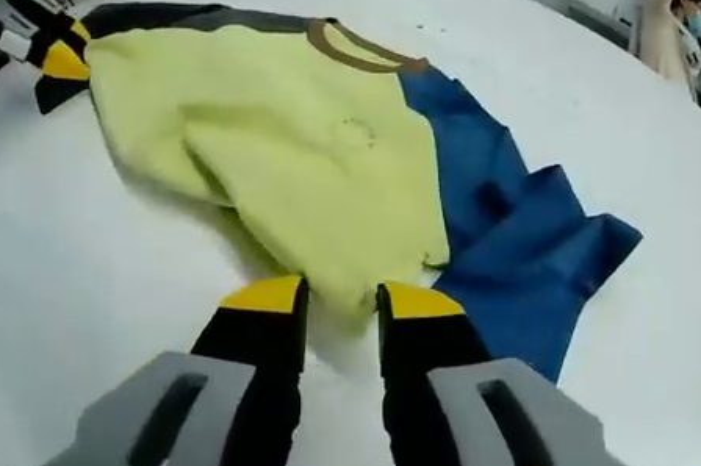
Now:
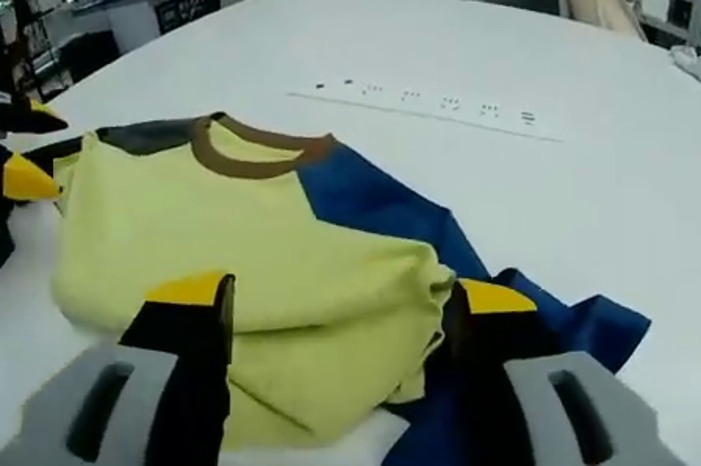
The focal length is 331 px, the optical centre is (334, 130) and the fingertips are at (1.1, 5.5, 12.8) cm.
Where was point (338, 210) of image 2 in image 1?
[426, 106]
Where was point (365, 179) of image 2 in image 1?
[449, 93]
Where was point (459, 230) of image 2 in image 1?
[513, 144]
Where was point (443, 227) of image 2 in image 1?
[500, 139]
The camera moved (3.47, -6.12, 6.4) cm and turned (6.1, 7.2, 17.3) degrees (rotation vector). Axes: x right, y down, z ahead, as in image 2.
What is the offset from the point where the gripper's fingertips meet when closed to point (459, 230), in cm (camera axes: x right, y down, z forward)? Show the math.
In image 1: (513, 144)
Lens distortion: too large to triangulate
Estimated depth ~ 18.7 cm
Right of the camera ~ 7.7 cm
Down from the camera ~ 6.2 cm
Offset = (right, down, depth) - fingertips = (7.7, 6.2, 18.7) - (1.1, 5.5, 12.8) = (6.6, 0.7, 5.9) cm
Between the fingers? no
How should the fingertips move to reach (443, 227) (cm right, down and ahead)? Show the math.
In image 1: (500, 139)
Lens distortion: too large to triangulate
Estimated depth ~ 19.2 cm
Right of the camera ~ 6.8 cm
Down from the camera ~ 6.0 cm
Offset = (right, down, depth) - fingertips = (6.8, 6.0, 19.2) - (1.1, 5.5, 12.8) = (5.7, 0.5, 6.4) cm
Between the fingers? no
